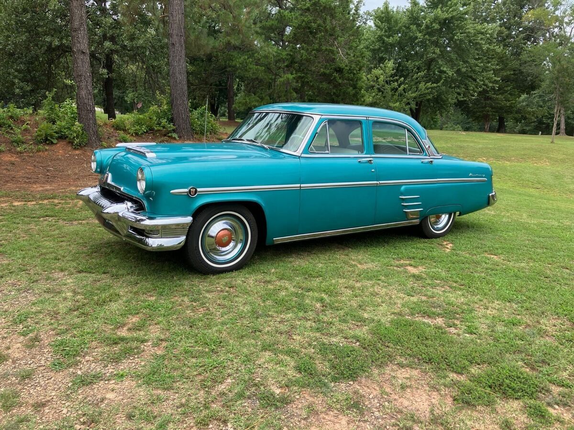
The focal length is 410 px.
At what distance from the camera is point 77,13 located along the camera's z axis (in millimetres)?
9320

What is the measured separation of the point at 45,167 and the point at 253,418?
8415mm

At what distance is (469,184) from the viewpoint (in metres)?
5.84

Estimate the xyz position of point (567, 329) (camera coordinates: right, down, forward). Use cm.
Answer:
(225, 92, 330)

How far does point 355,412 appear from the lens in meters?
2.31

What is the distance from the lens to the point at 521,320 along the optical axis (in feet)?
11.2

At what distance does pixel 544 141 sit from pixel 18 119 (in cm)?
3081

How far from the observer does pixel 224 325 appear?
3.10 meters

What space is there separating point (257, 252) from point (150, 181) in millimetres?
1701

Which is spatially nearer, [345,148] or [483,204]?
[345,148]

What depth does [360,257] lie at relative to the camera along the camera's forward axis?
4.82 metres

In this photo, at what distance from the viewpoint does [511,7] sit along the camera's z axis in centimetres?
4472

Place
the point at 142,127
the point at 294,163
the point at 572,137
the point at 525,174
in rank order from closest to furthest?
the point at 294,163 < the point at 142,127 < the point at 525,174 < the point at 572,137

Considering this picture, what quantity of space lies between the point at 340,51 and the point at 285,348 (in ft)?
61.9

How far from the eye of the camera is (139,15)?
710 inches

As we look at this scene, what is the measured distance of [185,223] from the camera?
3.66 meters

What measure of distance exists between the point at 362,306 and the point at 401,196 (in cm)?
206

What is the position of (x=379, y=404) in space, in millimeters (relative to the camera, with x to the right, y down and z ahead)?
(533, 1101, 2379)

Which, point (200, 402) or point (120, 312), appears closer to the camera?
point (200, 402)

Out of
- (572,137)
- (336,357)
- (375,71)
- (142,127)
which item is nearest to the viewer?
(336,357)

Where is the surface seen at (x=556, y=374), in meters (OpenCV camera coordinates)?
(1.79, 1.06, 2.73)

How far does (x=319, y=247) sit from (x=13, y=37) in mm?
20396

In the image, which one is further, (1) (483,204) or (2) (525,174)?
(2) (525,174)
